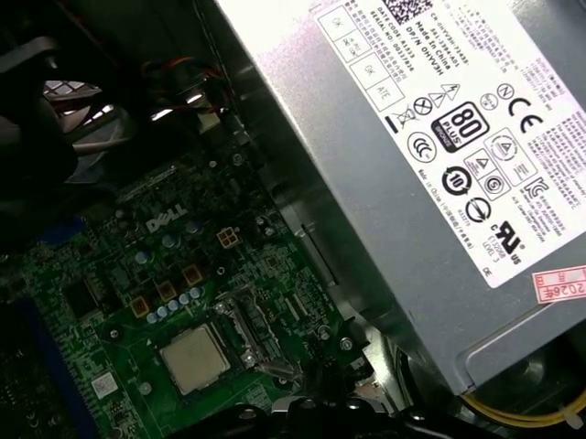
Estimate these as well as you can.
Q1. Starting your eye at the cpu in the image and moving it to the grey power supply, does your gaze move right or left?
A1. right

Q2. Were the cpu swapped with the grey power supply, would the cpu move toward the left side of the frame?
A2. no

Q3. Which side of the frame, left or right, holds the green motherboard at pixel x=120, y=275?
A3. left

Q4. Should the photographer's focus distance for the grey power supply be set nearer or farther compared with that for the cpu?
A4. nearer

